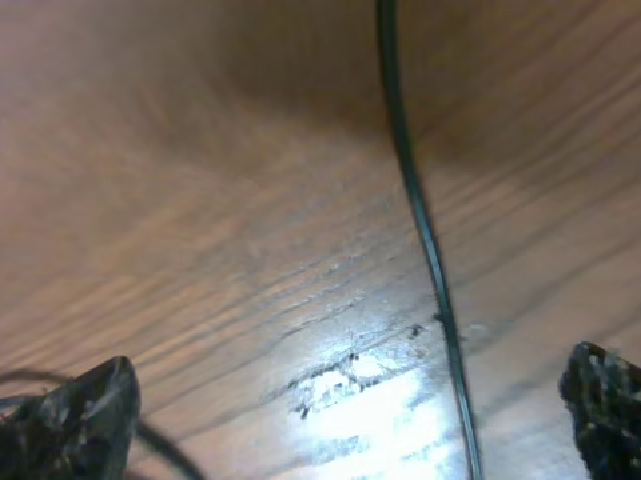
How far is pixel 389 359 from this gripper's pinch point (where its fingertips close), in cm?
7.5

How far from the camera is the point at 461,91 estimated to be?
14.4 centimetres

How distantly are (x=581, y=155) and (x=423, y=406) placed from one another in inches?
4.24

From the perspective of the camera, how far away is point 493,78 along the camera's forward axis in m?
0.142

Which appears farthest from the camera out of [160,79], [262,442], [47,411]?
[262,442]

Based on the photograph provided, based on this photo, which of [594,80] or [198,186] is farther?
[198,186]

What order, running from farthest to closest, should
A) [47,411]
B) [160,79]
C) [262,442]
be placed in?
1. [262,442]
2. [160,79]
3. [47,411]

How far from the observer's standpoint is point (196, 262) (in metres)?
0.171

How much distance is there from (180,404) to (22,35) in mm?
156

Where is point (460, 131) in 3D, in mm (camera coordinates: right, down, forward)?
(48, -37, 146)

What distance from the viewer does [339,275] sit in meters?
0.163

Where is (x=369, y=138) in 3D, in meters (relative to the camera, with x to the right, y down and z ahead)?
(0.017, -0.036, 0.152)

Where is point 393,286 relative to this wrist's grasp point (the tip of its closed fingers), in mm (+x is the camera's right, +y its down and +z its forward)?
(23, -17, 65)

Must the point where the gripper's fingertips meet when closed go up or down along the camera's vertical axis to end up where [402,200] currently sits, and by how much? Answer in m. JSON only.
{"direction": "up", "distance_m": 0.049}

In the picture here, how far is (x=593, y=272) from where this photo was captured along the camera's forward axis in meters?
0.147

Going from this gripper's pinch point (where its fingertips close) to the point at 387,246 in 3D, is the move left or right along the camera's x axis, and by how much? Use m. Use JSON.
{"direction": "right", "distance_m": 0.021}

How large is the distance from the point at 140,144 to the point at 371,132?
0.285ft

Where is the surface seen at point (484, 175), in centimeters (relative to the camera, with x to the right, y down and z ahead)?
(5.7, -2.3, 14.8)

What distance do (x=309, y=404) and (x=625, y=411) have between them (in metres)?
0.126

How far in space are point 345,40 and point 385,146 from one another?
3.8cm

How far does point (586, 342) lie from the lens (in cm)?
15.0

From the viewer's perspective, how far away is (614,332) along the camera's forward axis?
0.492 ft

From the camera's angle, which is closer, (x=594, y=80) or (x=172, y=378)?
(x=594, y=80)

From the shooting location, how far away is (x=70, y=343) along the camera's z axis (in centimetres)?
18.7

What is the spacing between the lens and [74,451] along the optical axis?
84 millimetres

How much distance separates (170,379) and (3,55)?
14.1 cm
